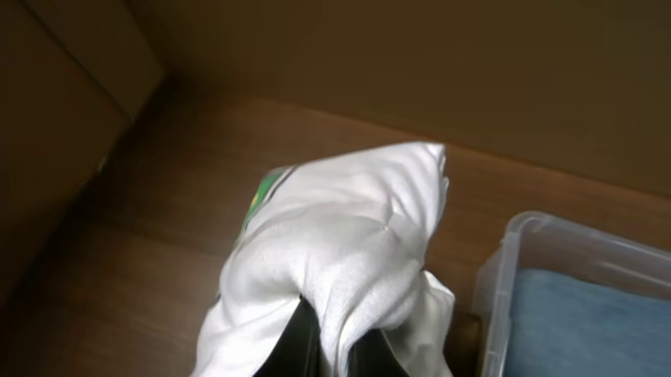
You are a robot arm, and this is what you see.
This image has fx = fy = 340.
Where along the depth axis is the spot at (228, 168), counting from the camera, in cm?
That's 50.5 cm.
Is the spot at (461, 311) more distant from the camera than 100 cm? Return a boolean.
False
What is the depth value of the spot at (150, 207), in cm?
Its depth is about 48.3 cm.
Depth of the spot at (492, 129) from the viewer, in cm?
It's about 44.9 cm away.
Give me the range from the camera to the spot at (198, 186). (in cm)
I'd estimate 49.5 cm.
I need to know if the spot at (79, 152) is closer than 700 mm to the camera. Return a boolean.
True
